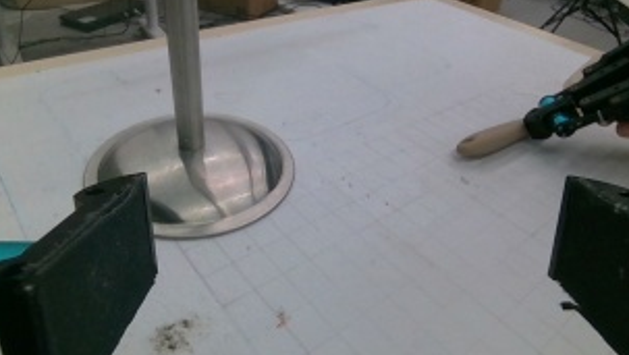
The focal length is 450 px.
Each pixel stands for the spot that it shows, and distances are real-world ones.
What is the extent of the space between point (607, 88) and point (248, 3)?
2.063 m

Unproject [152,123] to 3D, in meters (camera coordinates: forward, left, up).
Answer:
(0.366, 0.133, 0.044)

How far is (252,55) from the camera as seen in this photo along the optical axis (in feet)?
1.652

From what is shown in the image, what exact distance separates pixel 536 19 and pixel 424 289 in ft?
9.771

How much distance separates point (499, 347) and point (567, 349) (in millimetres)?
38

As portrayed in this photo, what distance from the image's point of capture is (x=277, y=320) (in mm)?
239

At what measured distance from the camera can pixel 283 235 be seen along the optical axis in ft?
0.944

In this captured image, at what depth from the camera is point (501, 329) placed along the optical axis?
249 millimetres

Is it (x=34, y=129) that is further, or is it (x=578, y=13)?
(x=578, y=13)

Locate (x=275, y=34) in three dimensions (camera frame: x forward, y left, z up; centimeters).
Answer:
(55.8, 5.0, 17.8)

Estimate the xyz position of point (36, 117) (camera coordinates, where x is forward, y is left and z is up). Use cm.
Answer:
(36.8, 23.2, 5.0)

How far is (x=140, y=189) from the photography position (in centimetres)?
8.4

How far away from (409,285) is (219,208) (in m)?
0.130

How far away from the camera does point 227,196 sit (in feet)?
1.007

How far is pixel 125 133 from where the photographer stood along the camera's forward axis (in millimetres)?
353

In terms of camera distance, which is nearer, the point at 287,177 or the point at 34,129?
the point at 287,177

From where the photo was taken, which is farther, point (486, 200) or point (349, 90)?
point (349, 90)

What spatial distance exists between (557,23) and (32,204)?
300.0 centimetres

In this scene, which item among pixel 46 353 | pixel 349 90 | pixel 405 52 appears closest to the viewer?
pixel 46 353

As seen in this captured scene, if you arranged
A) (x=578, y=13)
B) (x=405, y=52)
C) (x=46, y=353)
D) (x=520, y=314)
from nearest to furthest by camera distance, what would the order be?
1. (x=46, y=353)
2. (x=520, y=314)
3. (x=405, y=52)
4. (x=578, y=13)

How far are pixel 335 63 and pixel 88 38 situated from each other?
71.47 inches

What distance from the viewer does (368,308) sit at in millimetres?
250

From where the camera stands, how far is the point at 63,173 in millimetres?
316
